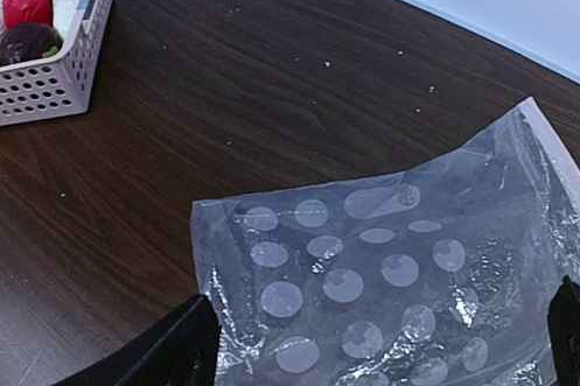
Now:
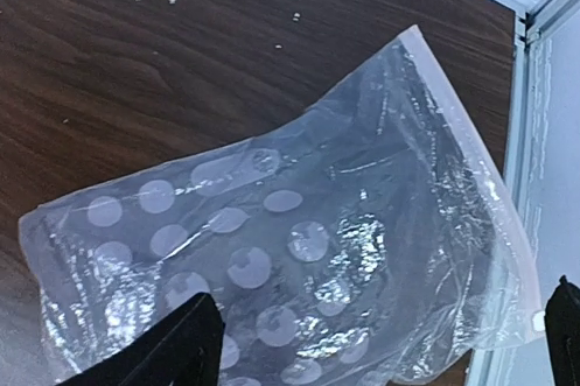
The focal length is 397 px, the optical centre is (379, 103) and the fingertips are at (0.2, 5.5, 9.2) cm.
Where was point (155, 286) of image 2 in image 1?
[313, 278]
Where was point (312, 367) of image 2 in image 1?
[440, 366]
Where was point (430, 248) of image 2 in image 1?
[545, 268]
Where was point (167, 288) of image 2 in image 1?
[324, 280]
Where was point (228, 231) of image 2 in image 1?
[379, 242]
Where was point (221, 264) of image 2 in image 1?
[374, 265]
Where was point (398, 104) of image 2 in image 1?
[520, 156]
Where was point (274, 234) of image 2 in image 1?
[420, 247]
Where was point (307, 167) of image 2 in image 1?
[444, 203]
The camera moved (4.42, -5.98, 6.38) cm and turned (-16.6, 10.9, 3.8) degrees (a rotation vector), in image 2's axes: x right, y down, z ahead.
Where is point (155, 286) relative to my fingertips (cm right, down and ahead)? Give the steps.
In image 1: (313, 278)
Lens distortion: too large to triangulate
Depth: about 20.3 cm
Right of the camera: about -14.0 cm
Down from the camera: about 11.5 cm
Offset = (right, down, depth) - fingertips = (-14.0, 11.5, 20.3) - (0.2, 5.5, 9.2) = (-14.2, 6.0, 11.1) cm
If I closed now, would that point be between the fingertips? no
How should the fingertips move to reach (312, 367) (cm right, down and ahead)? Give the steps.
In image 1: (440, 366)
Lens distortion: noticeable, but triangulation still works here
Without the rotation = (440, 366) rotated by (16.6, -10.9, -3.8) degrees = (372, 220)
Disparity in y = 220 - 367 = -147 px
Pixels from centre = 220 - 103 = 117 px
Depth = (focal length * move down - pixels from centre * move ahead) / disparity = (397 * (-5.98) - 117 * 6.38) / (-147) = (-2374.06 - 746.46) / (-147) = -3120.52 / (-147) = 21.2 cm
Right of the camera: about -4.3 cm
Down from the camera: about 16.9 cm
Offset = (right, down, depth) - fingertips = (-4.3, 16.9, 21.2) - (0.2, 5.5, 9.2) = (-4.5, 11.4, 12.0) cm
If I closed now, would that point be between the fingertips? no
